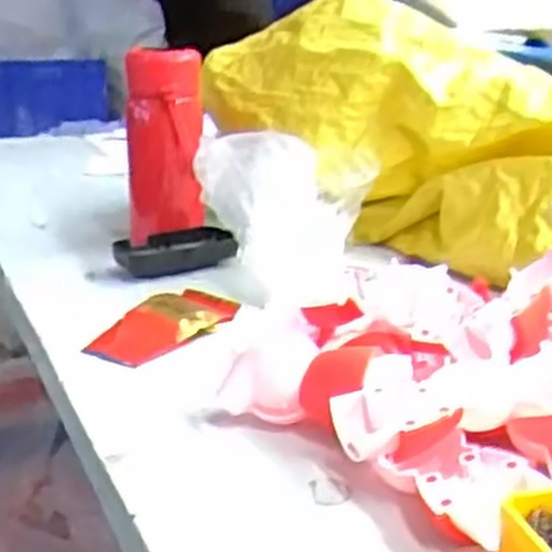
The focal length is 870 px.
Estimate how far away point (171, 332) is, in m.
0.61
